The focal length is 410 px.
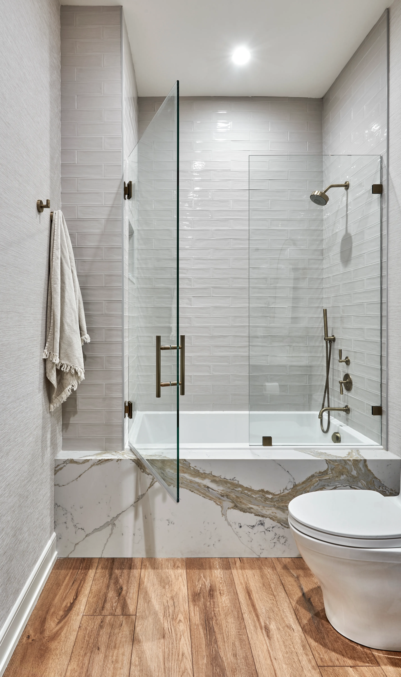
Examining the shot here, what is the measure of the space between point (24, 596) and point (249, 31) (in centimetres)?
289

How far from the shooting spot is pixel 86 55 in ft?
6.57

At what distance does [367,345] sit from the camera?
2150mm

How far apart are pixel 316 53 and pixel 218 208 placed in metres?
1.08

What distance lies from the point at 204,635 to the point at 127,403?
1.04 meters

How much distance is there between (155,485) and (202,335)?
1.28m

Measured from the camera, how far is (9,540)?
4.50 feet

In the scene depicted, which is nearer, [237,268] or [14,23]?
[14,23]

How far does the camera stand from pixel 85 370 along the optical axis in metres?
2.05

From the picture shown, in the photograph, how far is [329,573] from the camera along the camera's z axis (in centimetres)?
142

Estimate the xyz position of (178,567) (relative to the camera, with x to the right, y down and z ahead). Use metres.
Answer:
(-0.10, 1.05, 1.87)

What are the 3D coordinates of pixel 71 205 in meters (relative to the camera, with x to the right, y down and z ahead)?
(-0.64, -0.66, 2.03)

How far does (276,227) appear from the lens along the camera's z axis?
7.16 ft

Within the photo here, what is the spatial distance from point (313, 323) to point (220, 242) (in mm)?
1091

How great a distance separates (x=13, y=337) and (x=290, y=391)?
4.65 feet

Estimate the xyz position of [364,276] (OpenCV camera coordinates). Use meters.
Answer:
(0.86, -0.33, 2.15)

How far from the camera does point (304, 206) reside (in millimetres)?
2170

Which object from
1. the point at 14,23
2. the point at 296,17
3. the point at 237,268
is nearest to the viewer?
the point at 14,23

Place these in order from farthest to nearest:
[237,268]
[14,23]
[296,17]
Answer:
[237,268]
[296,17]
[14,23]

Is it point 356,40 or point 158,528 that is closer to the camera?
point 158,528

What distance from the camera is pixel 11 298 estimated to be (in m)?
1.39

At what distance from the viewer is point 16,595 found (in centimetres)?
143

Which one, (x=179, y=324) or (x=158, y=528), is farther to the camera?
(x=179, y=324)
